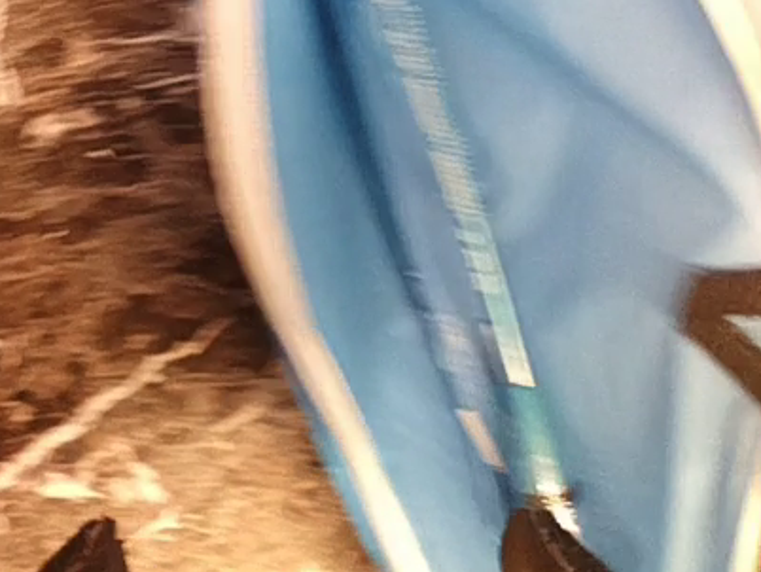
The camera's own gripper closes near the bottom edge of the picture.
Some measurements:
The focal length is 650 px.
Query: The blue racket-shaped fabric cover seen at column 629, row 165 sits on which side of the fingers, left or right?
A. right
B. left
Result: A
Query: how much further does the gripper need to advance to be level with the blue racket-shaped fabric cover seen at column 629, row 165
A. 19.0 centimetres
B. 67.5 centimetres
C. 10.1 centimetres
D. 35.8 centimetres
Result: C
